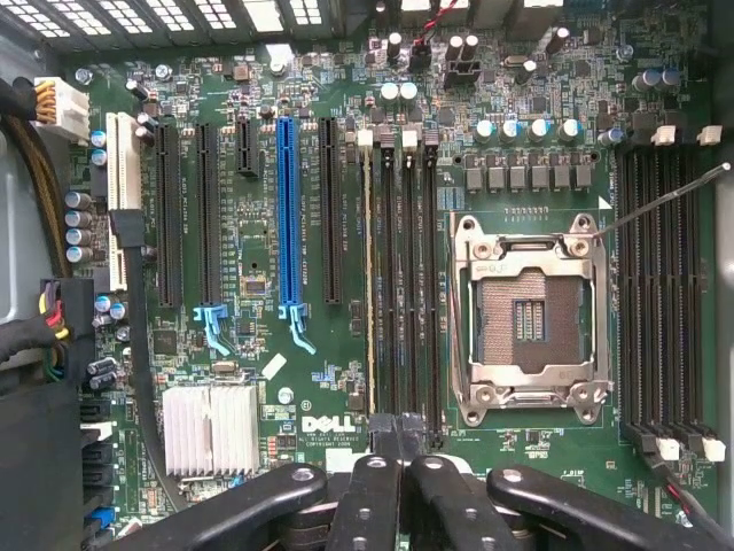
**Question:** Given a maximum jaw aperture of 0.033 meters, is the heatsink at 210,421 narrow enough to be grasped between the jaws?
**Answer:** Nope.

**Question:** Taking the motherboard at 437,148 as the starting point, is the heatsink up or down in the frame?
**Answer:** down

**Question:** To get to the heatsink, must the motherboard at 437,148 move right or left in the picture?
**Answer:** left

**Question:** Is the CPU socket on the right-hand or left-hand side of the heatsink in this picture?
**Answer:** right

